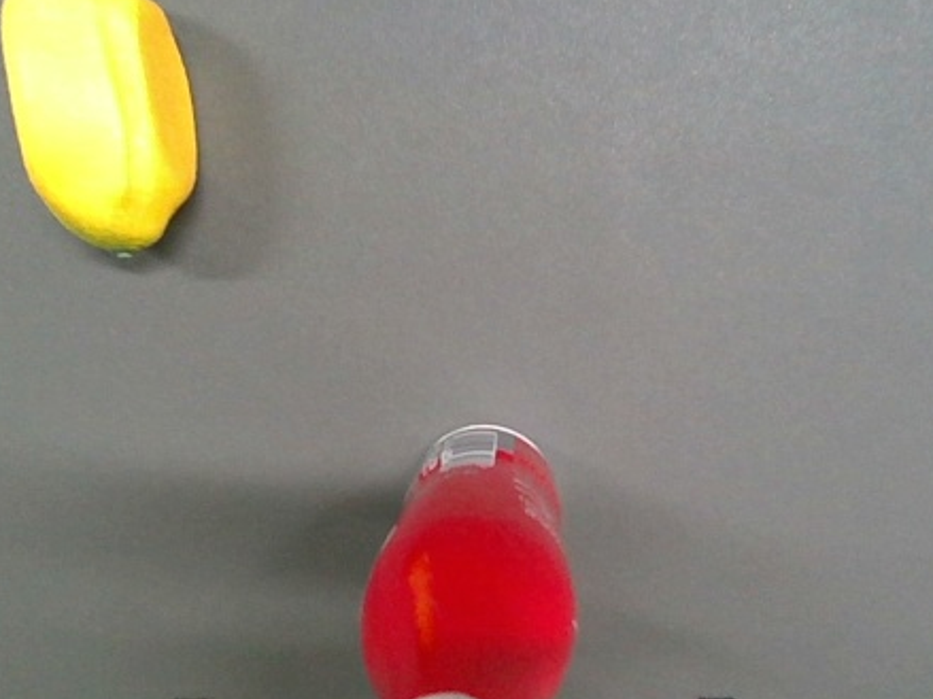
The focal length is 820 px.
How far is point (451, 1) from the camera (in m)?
0.263
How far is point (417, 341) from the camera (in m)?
0.287
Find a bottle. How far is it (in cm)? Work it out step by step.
Pixel: (470, 602)
Edge pixels: (368, 667), (561, 675)
Span in pixels = √((561 − 368)² + (675 − 667)²) = 193 px
Actual span ≈ 3.9 cm
Depth = focal length × actual span ÷ span in pixels = 820 × 3.9 ÷ 193 = 16.6 cm
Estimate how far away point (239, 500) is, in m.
0.299
